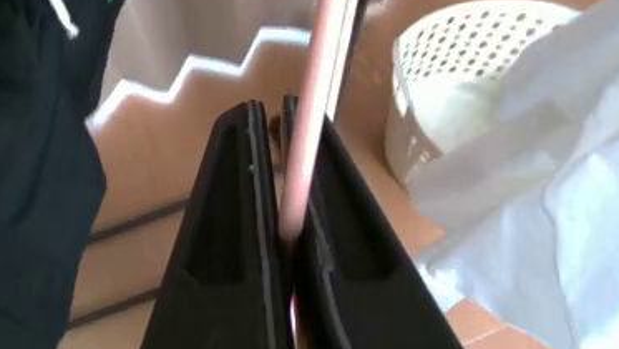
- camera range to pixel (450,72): 1.281 m
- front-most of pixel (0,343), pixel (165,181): pixel (0,343)
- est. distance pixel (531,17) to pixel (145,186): 0.886 m
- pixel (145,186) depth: 1.235 m
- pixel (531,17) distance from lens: 1.113 m
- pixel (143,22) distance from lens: 1.056 m
